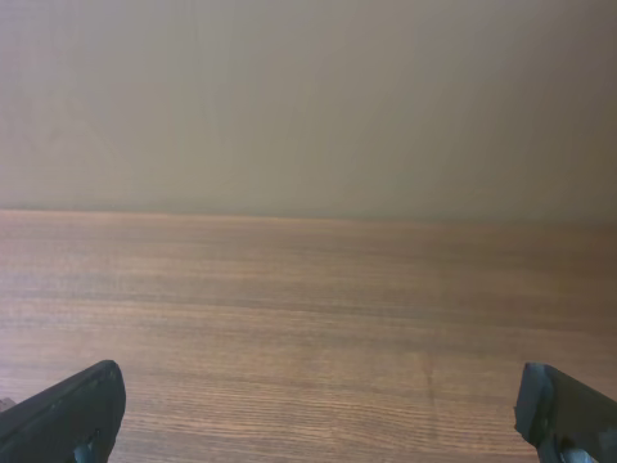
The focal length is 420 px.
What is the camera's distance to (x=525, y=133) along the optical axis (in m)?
0.569

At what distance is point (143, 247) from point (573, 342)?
0.512 meters

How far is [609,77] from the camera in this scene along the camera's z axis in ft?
1.727

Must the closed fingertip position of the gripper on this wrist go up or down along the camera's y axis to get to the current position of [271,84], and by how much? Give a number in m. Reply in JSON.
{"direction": "up", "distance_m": 0.238}

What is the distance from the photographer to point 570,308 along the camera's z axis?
424 mm

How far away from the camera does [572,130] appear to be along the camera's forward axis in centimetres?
56.0

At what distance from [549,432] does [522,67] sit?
57.1cm

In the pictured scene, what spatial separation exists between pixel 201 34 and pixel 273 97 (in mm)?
123

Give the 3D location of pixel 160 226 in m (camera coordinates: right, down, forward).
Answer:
(-0.218, -0.007, 0.625)

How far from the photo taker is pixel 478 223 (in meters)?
0.617

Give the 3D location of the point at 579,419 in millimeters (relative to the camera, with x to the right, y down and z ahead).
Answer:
(49, 34, 72)

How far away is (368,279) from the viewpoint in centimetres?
48.4

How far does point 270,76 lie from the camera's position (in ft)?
1.886

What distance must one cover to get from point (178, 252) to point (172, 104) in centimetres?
21.8

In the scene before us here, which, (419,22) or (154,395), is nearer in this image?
(154,395)

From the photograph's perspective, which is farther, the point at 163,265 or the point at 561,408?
the point at 163,265

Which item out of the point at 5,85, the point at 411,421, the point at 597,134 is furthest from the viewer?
the point at 5,85

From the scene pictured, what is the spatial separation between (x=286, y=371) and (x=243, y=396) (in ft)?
0.137

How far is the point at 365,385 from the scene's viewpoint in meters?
0.339

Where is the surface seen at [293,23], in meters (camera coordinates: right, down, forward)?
(-0.019, -0.271, 0.543)

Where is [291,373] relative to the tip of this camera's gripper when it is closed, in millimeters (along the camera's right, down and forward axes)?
(-18, 85, 257)

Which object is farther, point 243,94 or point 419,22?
point 243,94

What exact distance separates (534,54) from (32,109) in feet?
2.331

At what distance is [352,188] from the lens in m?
0.631

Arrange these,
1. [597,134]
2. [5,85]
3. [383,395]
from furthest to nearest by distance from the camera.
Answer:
[5,85] → [597,134] → [383,395]

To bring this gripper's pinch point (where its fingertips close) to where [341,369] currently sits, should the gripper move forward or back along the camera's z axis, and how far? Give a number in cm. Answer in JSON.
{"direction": "forward", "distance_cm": 26.0}

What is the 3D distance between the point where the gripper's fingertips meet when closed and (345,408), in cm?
24.6
